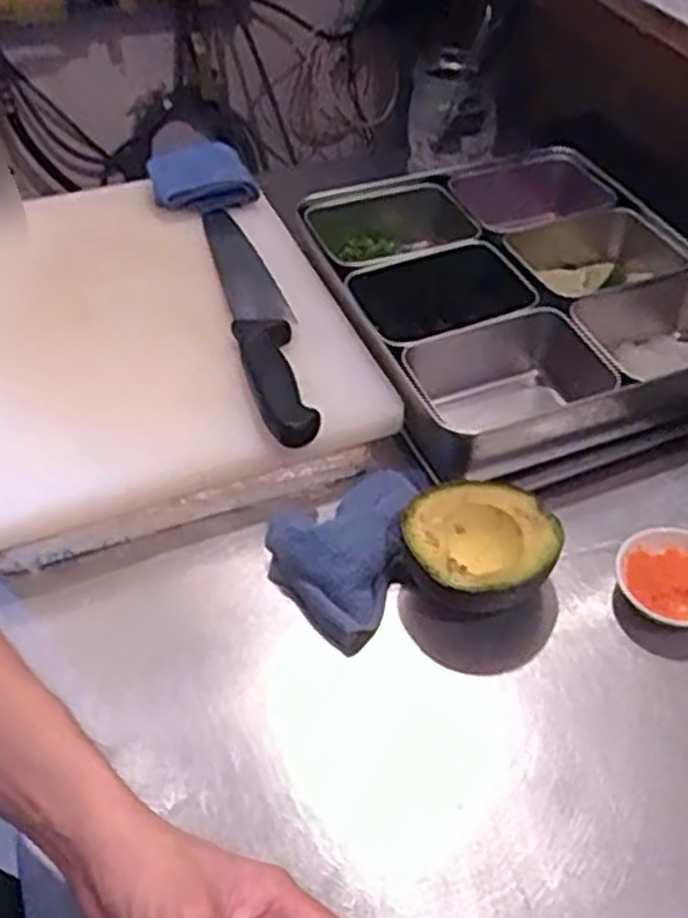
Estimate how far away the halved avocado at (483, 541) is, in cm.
51.5
